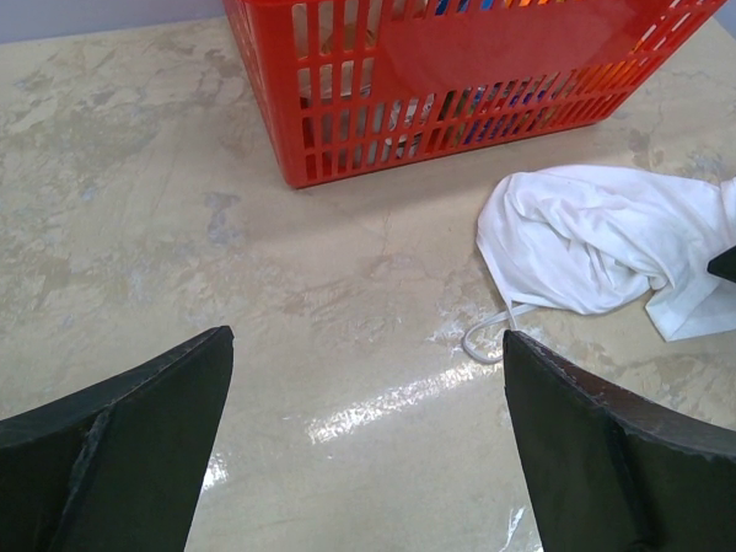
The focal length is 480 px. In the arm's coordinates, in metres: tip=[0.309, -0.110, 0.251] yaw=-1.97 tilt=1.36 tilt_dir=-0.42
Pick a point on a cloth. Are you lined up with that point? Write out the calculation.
Cloth: pixel (576, 239)
Spot straight below the gripper: (339, 450)
Gap right in the picture: about 0.218 m
Gap up in the picture: about 0.194 m
Picture right, in the arm's axes = (cos(yaw), sin(yaw)) = (cos(-1.97), sin(-1.97)) = (-0.389, -0.921)
Picture up, in the arm's axes = (-sin(yaw), cos(yaw)) = (0.921, -0.389)
Move = gap right * picture right + gap up * picture up = 0.218 * (-0.389, -0.921) + 0.194 * (0.921, -0.389) = (0.094, -0.276) m
New position = tip + move = (0.309, -0.110) + (0.094, -0.276) = (0.403, -0.386) m
Distance to move = sqrt(0.094^2 + (-0.276)^2) = 0.292 m
Lined up (within 0.02 m)? 0.292 >= 0.02, so no
